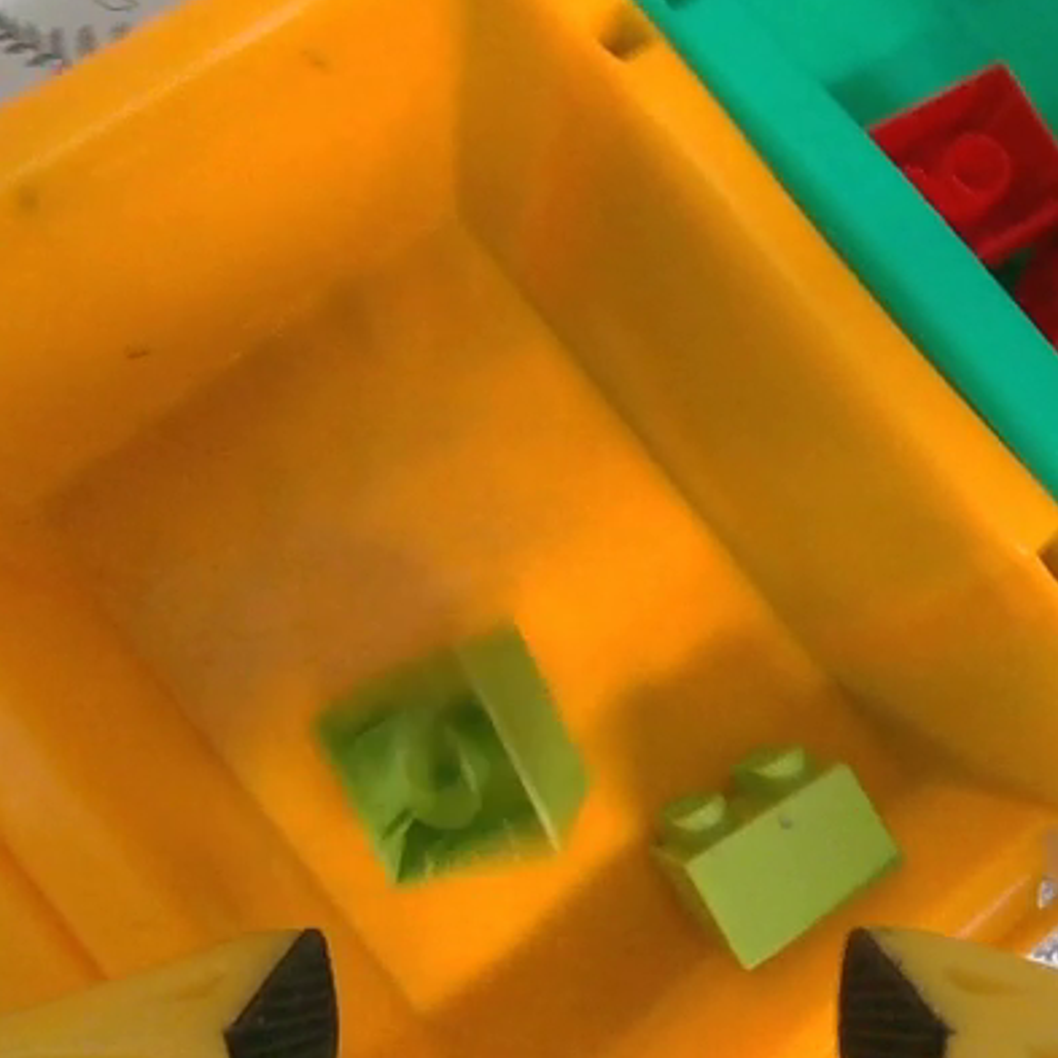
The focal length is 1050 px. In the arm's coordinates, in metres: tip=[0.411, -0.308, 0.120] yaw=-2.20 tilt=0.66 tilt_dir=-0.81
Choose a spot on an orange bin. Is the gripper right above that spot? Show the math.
Orange bin: pixel (100, 243)
Where the gripper would land: (510, 888)
Offset right in the image ≈ -0.059 m
Offset up in the image ≈ 0.092 m
Image right, in the arm's axes = (cos(yaw), sin(yaw)) = (cos(-2.20), sin(-2.20)) = (-0.589, -0.808)
Image up, in the arm's axes = (-sin(yaw), cos(yaw)) = (0.808, -0.589)
Move = offset right × image right + offset up × image up = -0.059 × (-0.589, -0.808) + 0.092 × (0.808, -0.589) = (0.109, -0.007) m
New position = tip + move = (0.411, -0.308) + (0.109, -0.007) = (0.520, -0.315) m
Length of the move = √(0.109² + (-0.007)²) = 0.109 m
Lined up (within 0.02 m)? 0.109 ≥ 0.02, so no
